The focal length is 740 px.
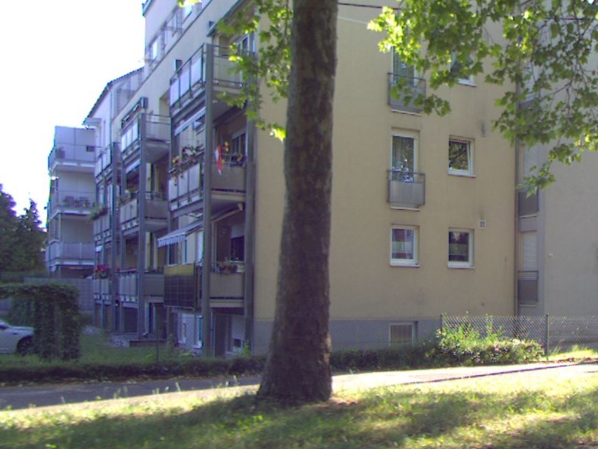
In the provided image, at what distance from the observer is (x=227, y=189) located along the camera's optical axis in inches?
788

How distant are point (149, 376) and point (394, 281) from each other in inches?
386

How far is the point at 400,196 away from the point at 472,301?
12.9ft

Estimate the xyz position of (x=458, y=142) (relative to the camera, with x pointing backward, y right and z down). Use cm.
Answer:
(-2463, 536, -266)

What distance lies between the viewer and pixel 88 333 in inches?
1203

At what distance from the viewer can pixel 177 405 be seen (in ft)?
26.7

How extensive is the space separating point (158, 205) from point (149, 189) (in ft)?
2.06

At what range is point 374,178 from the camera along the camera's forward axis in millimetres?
21335

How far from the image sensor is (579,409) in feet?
24.8

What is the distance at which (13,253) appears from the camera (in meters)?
56.5

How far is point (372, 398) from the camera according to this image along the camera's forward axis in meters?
8.03

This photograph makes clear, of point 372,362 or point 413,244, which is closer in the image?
point 372,362

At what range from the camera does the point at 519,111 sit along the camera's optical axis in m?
10.1

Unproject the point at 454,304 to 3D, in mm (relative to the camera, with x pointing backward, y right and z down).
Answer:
(-22173, 4737, 2358)

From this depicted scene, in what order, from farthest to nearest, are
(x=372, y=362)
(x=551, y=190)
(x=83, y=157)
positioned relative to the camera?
(x=83, y=157)
(x=551, y=190)
(x=372, y=362)

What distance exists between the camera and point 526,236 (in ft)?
74.7

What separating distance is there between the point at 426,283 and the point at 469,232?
2227 mm

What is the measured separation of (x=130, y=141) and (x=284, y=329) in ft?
72.7

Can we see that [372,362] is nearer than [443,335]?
Yes

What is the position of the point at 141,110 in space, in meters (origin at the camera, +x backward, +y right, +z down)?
(-33.84, -6.68, -4.68)

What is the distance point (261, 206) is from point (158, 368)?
6.98 m

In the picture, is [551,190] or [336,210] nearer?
[336,210]

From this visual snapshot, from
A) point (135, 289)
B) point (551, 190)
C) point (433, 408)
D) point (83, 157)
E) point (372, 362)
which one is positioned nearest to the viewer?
point (433, 408)
